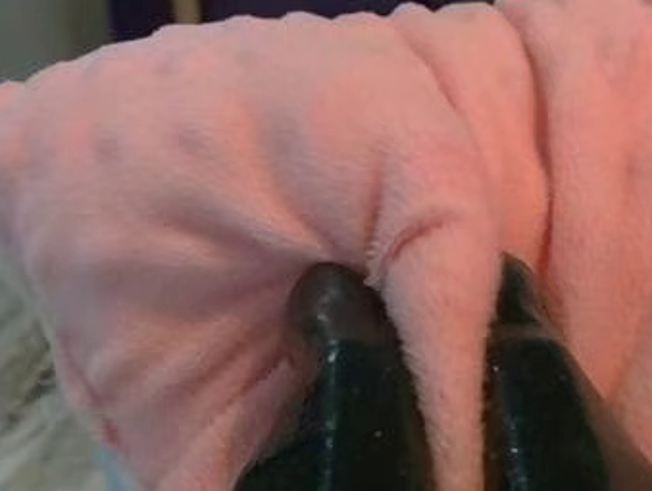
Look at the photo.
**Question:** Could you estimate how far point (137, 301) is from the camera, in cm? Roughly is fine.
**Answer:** 12 cm

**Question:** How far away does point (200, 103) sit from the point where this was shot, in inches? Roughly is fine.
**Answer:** 5 in

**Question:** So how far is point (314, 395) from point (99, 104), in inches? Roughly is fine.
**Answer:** 3 in

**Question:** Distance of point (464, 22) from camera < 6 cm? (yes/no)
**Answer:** No

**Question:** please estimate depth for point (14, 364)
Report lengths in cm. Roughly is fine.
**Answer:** 115 cm

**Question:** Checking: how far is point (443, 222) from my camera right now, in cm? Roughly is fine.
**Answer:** 8 cm

